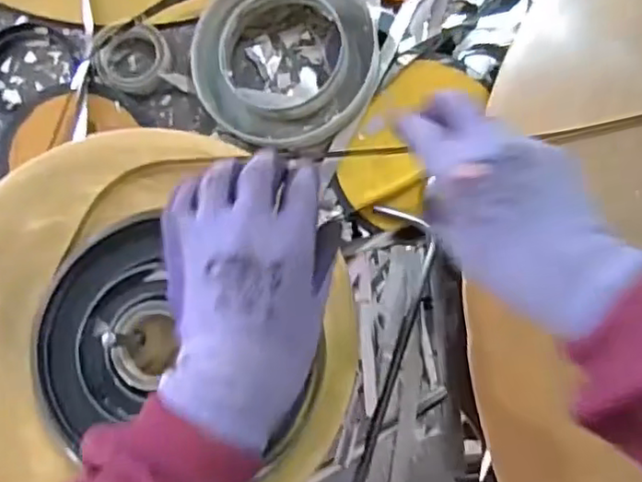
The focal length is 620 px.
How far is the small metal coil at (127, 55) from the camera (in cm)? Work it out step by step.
Edge pixels: (91, 59), (173, 59)
True size ≈ 6.5 cm
Size in pixels = 173 - 91 = 82 px
Distance = focal length * true size / size in pixels = 620 * 6.5 / 82 = 49.1 cm
